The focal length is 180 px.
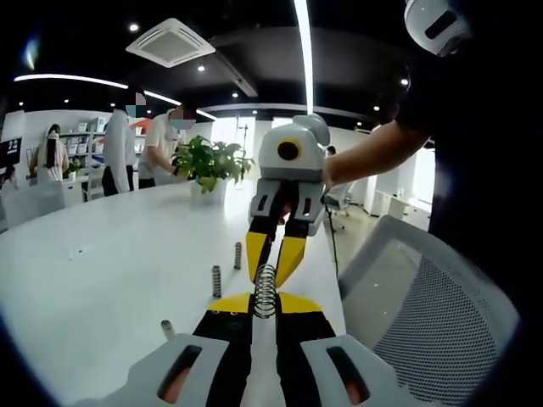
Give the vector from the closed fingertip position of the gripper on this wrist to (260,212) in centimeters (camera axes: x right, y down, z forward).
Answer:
(-1.1, -5.7, 7.7)

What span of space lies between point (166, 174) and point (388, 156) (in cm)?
150.5

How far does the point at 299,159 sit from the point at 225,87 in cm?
481.9

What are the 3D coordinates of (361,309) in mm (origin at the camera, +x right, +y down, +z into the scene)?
(166, 175, 249)

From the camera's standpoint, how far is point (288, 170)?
0.21 meters

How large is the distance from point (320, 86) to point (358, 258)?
4284 millimetres

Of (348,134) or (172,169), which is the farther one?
(348,134)

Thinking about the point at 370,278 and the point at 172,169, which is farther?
the point at 172,169

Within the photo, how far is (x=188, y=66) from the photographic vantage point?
2496 mm

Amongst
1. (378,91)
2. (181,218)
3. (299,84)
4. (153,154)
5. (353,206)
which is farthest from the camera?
(353,206)

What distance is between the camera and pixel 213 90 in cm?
380.2

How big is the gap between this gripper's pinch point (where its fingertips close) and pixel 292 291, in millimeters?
206

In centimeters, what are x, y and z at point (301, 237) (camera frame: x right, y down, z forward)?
(3.2, 2.5, 16.3)

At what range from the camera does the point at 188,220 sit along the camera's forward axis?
1.924ft

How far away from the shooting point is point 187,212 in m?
0.68

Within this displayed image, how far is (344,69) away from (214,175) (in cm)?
336.2

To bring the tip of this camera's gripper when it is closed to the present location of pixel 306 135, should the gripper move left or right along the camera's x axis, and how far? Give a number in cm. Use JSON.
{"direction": "right", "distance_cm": 3.9}

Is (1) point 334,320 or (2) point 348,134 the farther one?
(2) point 348,134

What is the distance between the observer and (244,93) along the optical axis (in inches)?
162.29

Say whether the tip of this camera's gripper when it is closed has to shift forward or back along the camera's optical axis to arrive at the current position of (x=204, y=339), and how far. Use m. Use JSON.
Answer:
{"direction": "back", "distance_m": 0.058}

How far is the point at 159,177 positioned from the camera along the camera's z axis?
1285 millimetres

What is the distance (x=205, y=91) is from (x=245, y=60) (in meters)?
1.87

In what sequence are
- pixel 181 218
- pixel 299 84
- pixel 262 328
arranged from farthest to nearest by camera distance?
pixel 299 84, pixel 181 218, pixel 262 328

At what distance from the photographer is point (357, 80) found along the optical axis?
2.58m

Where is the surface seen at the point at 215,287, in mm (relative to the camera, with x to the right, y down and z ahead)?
(-83, 122, 260)

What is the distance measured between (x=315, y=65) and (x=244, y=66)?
1.41 meters

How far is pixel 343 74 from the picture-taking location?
8.163ft
